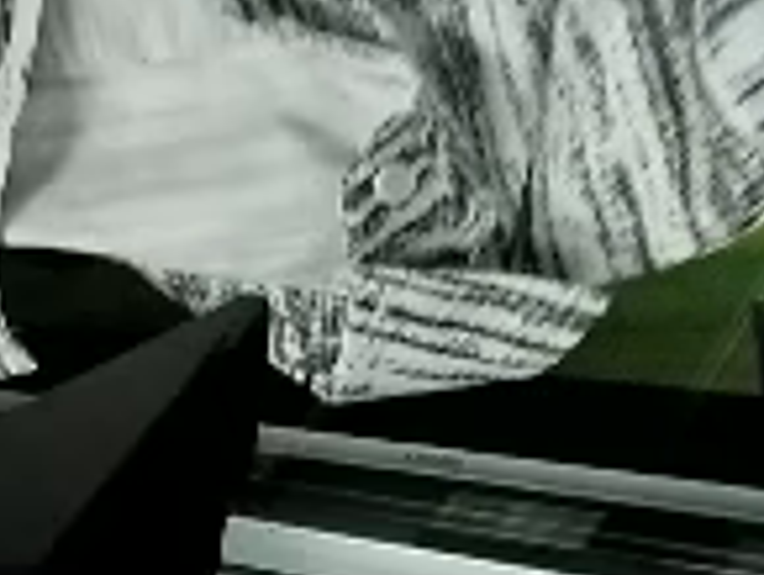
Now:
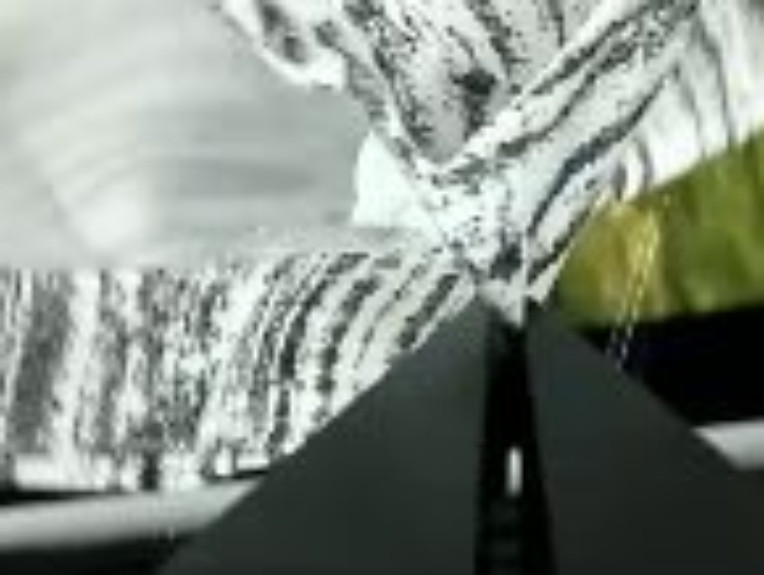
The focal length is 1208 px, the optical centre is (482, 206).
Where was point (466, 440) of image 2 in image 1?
on the gripper
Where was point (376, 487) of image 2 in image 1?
on the gripper
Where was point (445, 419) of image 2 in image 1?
on the gripper
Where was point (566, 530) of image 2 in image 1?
on the gripper
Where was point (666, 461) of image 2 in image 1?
on the gripper
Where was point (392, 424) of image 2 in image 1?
on the gripper
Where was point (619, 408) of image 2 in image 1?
on the gripper
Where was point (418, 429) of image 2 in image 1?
on the gripper
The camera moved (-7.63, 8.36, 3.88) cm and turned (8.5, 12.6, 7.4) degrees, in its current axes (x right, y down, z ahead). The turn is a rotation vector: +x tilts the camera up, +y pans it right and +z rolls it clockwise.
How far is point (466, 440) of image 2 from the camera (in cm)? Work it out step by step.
Match in image 1: it moves with the camera, so can't triangulate
Estimated depth ≈ 12.3 cm
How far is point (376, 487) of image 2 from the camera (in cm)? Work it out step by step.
Match in image 1: it moves with the camera, so can't triangulate
Estimated depth ≈ 10.6 cm
